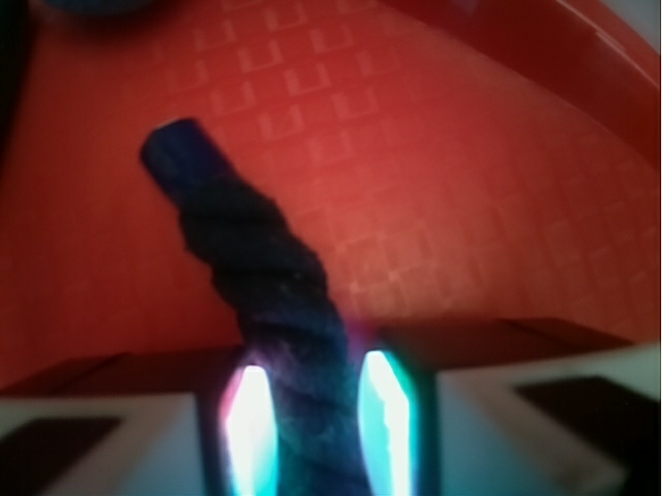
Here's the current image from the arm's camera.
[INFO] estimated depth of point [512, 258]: 7.5 cm
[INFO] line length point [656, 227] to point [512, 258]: 4.2 cm
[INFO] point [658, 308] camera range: 7.5 cm
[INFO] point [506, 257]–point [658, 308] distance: 4.4 cm
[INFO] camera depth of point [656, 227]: 7.6 cm
